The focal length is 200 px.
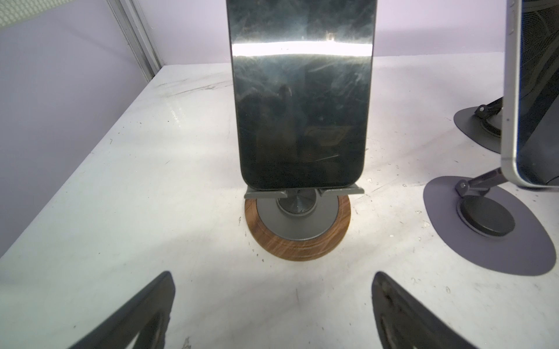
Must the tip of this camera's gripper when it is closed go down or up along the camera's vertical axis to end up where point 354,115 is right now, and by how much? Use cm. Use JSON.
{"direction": "up", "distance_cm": 7.9}

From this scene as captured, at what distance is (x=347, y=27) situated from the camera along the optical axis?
0.311ft

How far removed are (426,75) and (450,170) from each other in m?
0.190

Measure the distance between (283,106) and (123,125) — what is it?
0.278m

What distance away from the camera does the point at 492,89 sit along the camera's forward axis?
0.899ft

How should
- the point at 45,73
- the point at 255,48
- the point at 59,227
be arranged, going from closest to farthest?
the point at 255,48
the point at 59,227
the point at 45,73

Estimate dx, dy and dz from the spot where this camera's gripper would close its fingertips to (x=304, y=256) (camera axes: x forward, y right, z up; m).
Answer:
(0.056, 0.024, -0.010)

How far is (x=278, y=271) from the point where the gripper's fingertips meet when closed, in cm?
5.9

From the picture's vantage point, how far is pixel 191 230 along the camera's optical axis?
0.174 metres

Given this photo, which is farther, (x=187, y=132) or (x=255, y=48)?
(x=187, y=132)

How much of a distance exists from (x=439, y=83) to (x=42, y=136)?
1.771 ft

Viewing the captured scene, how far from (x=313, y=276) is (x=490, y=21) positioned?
50.7 centimetres

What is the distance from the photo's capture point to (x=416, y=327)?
0.068 m

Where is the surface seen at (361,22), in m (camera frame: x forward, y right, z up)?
(0.094, 0.042, 0.067)

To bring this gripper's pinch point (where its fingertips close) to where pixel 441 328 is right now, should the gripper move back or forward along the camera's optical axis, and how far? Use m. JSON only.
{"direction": "back", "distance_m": 0.030}

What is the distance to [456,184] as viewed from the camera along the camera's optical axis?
0.181m

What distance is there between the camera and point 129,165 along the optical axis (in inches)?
8.96

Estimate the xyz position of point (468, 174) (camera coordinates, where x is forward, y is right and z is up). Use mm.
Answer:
(191, 188, -3)

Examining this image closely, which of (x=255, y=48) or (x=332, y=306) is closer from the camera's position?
(x=255, y=48)

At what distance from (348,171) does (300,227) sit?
0.066 m

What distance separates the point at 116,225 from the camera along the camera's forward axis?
18.1cm

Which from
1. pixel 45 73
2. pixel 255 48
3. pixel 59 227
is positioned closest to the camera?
pixel 255 48

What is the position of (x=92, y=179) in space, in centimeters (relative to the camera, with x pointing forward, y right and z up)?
(21.9, -20.2, -0.8)

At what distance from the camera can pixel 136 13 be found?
357mm

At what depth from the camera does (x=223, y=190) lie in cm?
19.8

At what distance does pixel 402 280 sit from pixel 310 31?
6.35 inches

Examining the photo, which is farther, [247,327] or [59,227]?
[59,227]
